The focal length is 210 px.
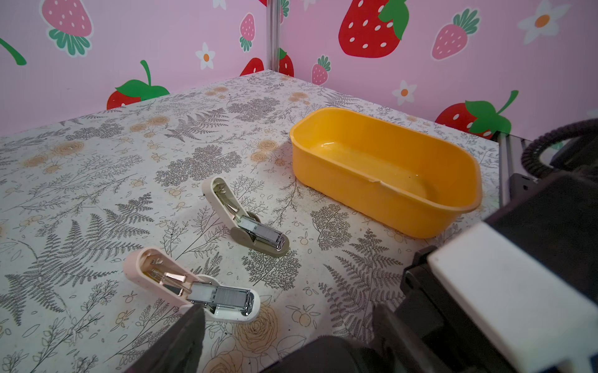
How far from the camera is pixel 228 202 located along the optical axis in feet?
0.74

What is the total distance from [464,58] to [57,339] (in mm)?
800

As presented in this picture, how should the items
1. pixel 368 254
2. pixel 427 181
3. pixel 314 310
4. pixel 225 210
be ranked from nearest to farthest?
pixel 314 310
pixel 225 210
pixel 368 254
pixel 427 181

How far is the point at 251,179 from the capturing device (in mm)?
325

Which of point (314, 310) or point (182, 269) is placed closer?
point (182, 269)

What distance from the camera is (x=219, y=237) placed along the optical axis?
248mm

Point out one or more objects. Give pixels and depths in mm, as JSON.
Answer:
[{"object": "pink stapler", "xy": [194, 283], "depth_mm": 185}, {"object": "yellow tray", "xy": [382, 200], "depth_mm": 250}, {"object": "beige stapler", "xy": [246, 219], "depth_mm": 239}]

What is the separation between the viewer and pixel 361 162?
1.237 feet

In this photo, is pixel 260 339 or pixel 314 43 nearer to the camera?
pixel 260 339

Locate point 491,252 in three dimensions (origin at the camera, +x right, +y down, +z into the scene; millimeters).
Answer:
(60, 16, 62)

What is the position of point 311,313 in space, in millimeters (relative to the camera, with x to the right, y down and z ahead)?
(20, 104, 198)

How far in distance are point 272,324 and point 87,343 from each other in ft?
0.49

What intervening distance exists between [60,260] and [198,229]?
13.3cm

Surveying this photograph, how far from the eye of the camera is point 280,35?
2.457 feet

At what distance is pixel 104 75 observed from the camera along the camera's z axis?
0.45m

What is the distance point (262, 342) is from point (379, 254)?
0.509ft

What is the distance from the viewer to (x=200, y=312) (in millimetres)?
87

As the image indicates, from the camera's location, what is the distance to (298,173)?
0.32 metres
